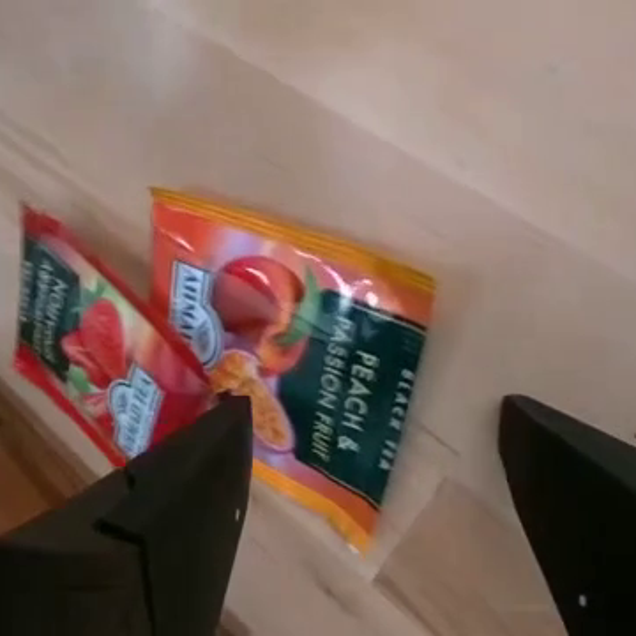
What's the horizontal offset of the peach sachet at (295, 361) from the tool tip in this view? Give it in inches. left 0.7 inches
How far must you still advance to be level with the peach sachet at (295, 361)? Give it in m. around 0.013 metres
